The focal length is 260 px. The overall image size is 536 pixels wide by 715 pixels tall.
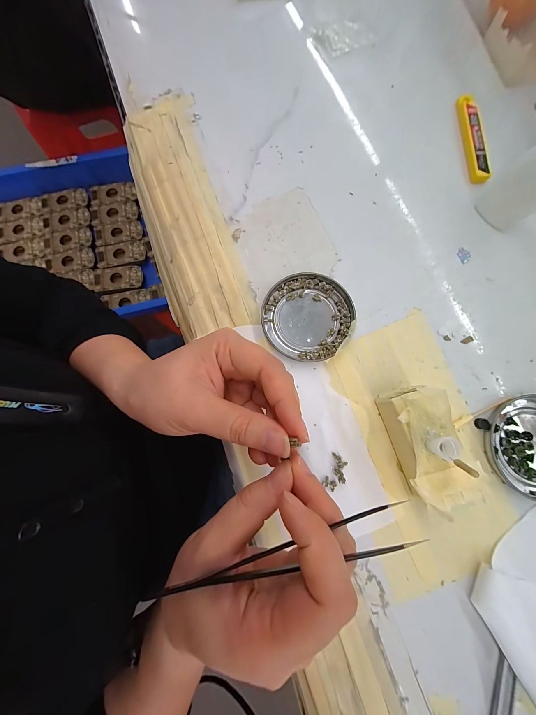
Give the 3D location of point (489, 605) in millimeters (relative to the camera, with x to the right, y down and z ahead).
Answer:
(154, 173, 184)

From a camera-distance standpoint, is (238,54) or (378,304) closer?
(378,304)

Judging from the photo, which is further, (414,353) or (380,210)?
(380,210)

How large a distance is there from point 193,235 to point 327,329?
15.3 cm

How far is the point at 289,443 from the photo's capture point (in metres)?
0.14

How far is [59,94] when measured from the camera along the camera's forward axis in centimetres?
63.4

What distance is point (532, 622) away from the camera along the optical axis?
18.5 cm

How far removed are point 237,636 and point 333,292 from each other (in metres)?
0.23

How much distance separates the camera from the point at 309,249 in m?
0.25

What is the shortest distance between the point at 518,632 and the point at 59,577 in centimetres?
30.1

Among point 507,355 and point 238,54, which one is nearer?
point 507,355

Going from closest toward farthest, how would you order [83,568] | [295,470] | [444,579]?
[295,470], [83,568], [444,579]

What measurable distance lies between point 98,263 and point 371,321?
22.69 inches

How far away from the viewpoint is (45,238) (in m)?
0.57

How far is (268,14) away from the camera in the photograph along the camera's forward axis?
336 millimetres

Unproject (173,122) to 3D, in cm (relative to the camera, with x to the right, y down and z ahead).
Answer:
(-10.1, -25.2, 28.4)

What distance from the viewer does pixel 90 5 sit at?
1.100 feet

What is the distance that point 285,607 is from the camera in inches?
4.06

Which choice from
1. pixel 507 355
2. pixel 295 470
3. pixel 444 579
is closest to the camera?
pixel 295 470

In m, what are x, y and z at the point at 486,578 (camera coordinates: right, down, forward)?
(0.155, 0.156, 0.187)

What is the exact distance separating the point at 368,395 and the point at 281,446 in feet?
0.39

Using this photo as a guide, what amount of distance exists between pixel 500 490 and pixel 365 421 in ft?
0.37

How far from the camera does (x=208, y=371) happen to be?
0.531 ft
